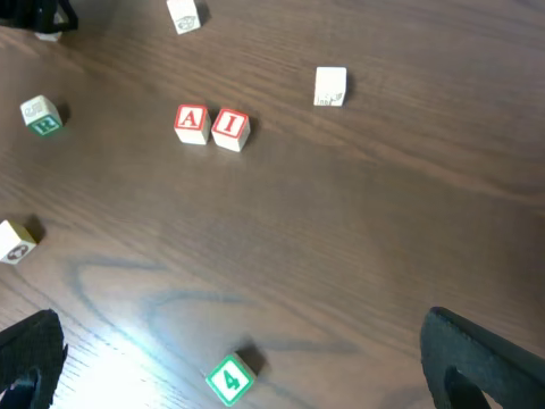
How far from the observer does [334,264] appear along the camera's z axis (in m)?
0.359

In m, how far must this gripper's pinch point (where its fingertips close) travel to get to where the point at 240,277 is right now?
0.266

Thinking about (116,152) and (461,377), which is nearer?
(461,377)

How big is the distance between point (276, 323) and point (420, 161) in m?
0.217

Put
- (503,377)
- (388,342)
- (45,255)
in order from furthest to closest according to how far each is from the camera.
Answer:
(45,255) → (388,342) → (503,377)

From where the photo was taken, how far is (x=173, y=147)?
0.403 metres

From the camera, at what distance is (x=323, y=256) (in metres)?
0.362

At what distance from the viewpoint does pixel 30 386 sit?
79mm

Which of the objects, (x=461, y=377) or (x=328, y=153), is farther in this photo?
(x=328, y=153)

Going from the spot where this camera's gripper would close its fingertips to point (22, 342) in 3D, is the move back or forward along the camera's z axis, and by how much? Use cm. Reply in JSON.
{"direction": "back", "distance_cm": 2.1}

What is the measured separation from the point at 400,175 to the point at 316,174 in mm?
83

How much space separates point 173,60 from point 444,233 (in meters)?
0.357

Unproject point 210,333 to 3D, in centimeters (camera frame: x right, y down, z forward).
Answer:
(-5.8, 12.1, 34.1)

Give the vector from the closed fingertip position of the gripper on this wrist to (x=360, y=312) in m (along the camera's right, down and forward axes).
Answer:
(0.089, 0.064, 0.250)

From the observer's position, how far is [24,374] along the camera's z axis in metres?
0.075

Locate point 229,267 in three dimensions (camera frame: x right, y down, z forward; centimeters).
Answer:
(-4.2, 6.2, 36.0)

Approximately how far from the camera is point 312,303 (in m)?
0.348

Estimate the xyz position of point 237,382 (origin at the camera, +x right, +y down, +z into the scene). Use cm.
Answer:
(-2.9, 14.6, 30.0)

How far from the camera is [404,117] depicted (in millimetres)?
405

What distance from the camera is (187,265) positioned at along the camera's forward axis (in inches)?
14.23

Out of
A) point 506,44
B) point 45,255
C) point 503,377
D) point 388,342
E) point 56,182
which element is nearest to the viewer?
point 503,377

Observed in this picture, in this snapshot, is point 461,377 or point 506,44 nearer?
point 461,377

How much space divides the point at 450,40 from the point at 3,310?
566 mm

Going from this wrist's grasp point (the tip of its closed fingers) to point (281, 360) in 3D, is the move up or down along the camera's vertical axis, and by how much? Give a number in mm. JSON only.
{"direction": "down", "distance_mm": 106}

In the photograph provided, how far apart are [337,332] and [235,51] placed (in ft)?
1.091

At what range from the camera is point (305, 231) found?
37.0cm

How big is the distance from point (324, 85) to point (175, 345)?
297mm
